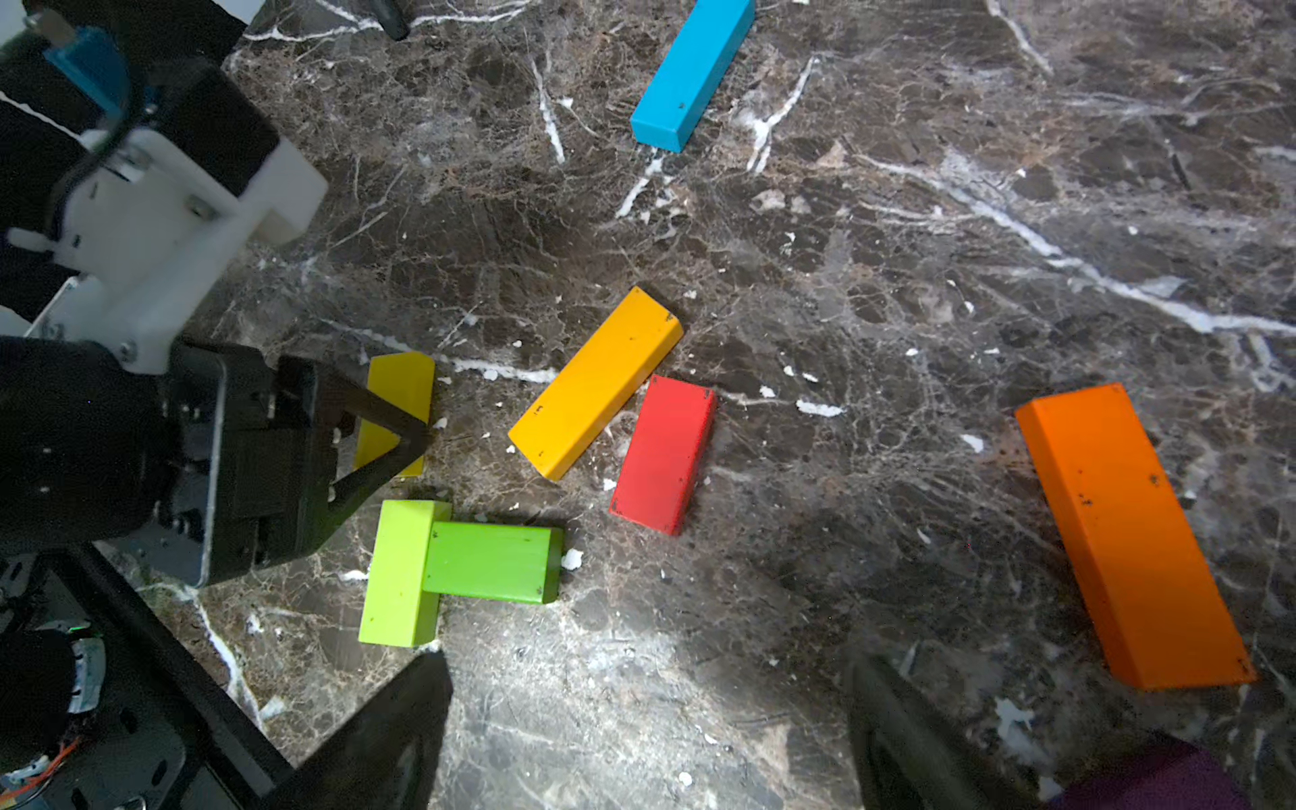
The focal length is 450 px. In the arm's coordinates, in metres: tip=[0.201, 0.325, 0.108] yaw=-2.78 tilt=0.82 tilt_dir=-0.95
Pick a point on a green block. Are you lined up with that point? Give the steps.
Green block: pixel (483, 561)
Going straight down, the gripper lands at: (707, 629)
Offset right in the picture ~ -0.096 m
Offset up in the picture ~ 0.024 m
Picture right, in the arm's axes = (cos(yaw), sin(yaw)) = (cos(-2.78), sin(-2.78)) = (-0.935, -0.354)
Picture up, in the arm's axes = (-sin(yaw), cos(yaw)) = (0.354, -0.935)
Move = offset right * picture right + offset up * picture up = -0.096 * (-0.935, -0.354) + 0.024 * (0.354, -0.935) = (0.098, 0.012) m
New position = tip + move = (0.201, 0.325) + (0.098, 0.012) = (0.299, 0.337) m
Length of the move = sqrt(0.098**2 + 0.012**2) = 0.099 m
Lined up (within 0.02 m)? 0.099 >= 0.02, so no
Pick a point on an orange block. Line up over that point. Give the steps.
Orange block: pixel (1168, 634)
Going straight down, the gripper lands at: (707, 629)
Offset right in the picture ~ 0.144 m
Offset up in the picture ~ 0.003 m
Picture right, in the arm's axes = (cos(yaw), sin(yaw)) = (cos(-2.78), sin(-2.78)) = (-0.935, -0.354)
Picture up, in the arm's axes = (-sin(yaw), cos(yaw)) = (0.354, -0.935)
Move = offset right * picture right + offset up * picture up = 0.144 * (-0.935, -0.354) + 0.003 * (0.354, -0.935) = (-0.134, -0.054) m
New position = tip + move = (0.201, 0.325) + (-0.134, -0.054) = (0.067, 0.271) m
Length of the move = sqrt((-0.134)**2 + (-0.054)**2) = 0.144 m
Lined up before moving (within 0.02 m)? 0.144 >= 0.02, so no
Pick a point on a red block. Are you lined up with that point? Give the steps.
Red block: pixel (659, 470)
Going straight down, the gripper lands at: (707, 629)
Offset right in the picture ~ -0.015 m
Offset up in the picture ~ 0.058 m
Picture right, in the arm's axes = (cos(yaw), sin(yaw)) = (cos(-2.78), sin(-2.78)) = (-0.935, -0.354)
Picture up, in the arm's axes = (-sin(yaw), cos(yaw)) = (0.354, -0.935)
Move = offset right * picture right + offset up * picture up = -0.015 * (-0.935, -0.354) + 0.058 * (0.354, -0.935) = (0.035, -0.049) m
New position = tip + move = (0.201, 0.325) + (0.035, -0.049) = (0.236, 0.276) m
Length of the move = sqrt(0.035**2 + (-0.049)**2) = 0.060 m
Lined up (within 0.02 m)? 0.060 >= 0.02, so no
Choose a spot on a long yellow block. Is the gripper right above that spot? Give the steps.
Long yellow block: pixel (641, 333)
Going straight down, the gripper lands at: (707, 629)
Offset right in the picture ~ -0.023 m
Offset up in the picture ~ 0.118 m
Picture right, in the arm's axes = (cos(yaw), sin(yaw)) = (cos(-2.78), sin(-2.78)) = (-0.935, -0.354)
Picture up, in the arm's axes = (-sin(yaw), cos(yaw)) = (0.354, -0.935)
Move = offset right * picture right + offset up * picture up = -0.023 * (-0.935, -0.354) + 0.118 * (0.354, -0.935) = (0.063, -0.102) m
New position = tip + move = (0.201, 0.325) + (0.063, -0.102) = (0.264, 0.223) m
Length of the move = sqrt(0.063**2 + (-0.102)**2) = 0.120 m
Lined up (within 0.02 m)? 0.120 >= 0.02, so no
